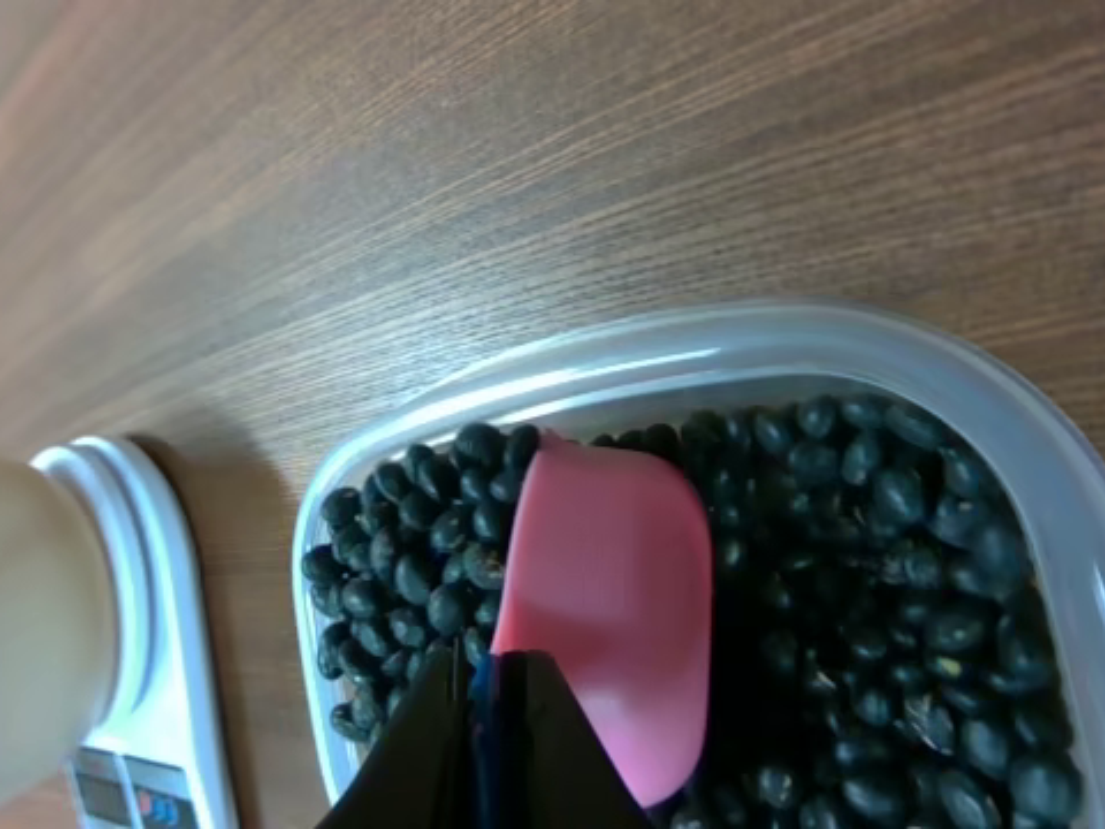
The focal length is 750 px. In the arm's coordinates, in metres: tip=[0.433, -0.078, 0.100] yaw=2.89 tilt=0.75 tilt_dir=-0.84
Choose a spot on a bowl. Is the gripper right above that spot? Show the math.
Bowl: pixel (608, 378)
Where the gripper would land: (771, 543)
Offset right in the picture ~ -0.007 m
Offset up in the picture ~ 0.040 m
Picture right, in the arm's axes = (cos(yaw), sin(yaw)) = (cos(2.89), sin(2.89)) = (-0.969, 0.249)
Picture up, in the arm's axes = (-sin(yaw), cos(yaw)) = (-0.249, -0.969)
Move = offset right * picture right + offset up * picture up = -0.007 * (-0.969, 0.249) + 0.040 * (-0.249, -0.969) = (-0.003, -0.041) m
Target = tip + move = (0.433, -0.078) + (-0.003, -0.041) = (0.430, -0.119) m
Length of the move = sqrt((-0.003)**2 + (-0.041)**2) = 0.041 m
Lined up (within 0.02 m)? 0.041 >= 0.02, so no
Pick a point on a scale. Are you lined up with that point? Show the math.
Scale: pixel (148, 770)
Where the gripper would land: (771, 543)
Offset right in the picture ~ -0.285 m
Offset up in the picture ~ -0.146 m
Picture right, in the arm's axes = (cos(yaw), sin(yaw)) = (cos(2.89), sin(2.89)) = (-0.969, 0.249)
Picture up, in the arm's axes = (-sin(yaw), cos(yaw)) = (-0.249, -0.969)
Move = offset right * picture right + offset up * picture up = -0.285 * (-0.969, 0.249) + (-0.146) * (-0.249, -0.969) = (0.313, 0.071) m
Target = tip + move = (0.433, -0.078) + (0.313, 0.071) = (0.746, -0.007) m
Length of the move = sqrt(0.313**2 + 0.071**2) = 0.321 m
Lined up (within 0.02 m)? 0.321 >= 0.02, so no
